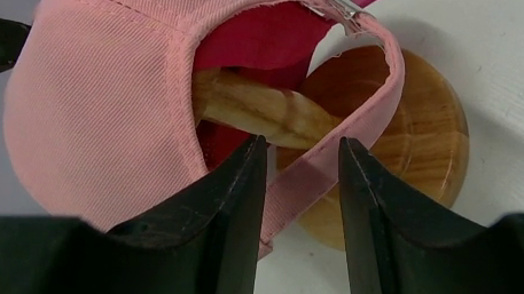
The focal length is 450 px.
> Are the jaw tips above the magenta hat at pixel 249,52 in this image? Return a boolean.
False.
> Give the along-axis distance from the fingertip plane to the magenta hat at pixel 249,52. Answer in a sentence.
Looking down the gripper's axis, the fingertips are behind the magenta hat at pixel 249,52 by 1.2 in.
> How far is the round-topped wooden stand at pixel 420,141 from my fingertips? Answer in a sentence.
The round-topped wooden stand at pixel 420,141 is located 6.7 in from the end effector's fingertips.
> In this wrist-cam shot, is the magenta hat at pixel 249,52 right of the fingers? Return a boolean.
False
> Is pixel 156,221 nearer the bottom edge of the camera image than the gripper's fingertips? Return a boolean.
True.
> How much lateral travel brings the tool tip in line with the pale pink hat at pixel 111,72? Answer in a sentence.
Seen from the wrist camera, the pale pink hat at pixel 111,72 is offset from the fingertips by 2.4 in left.
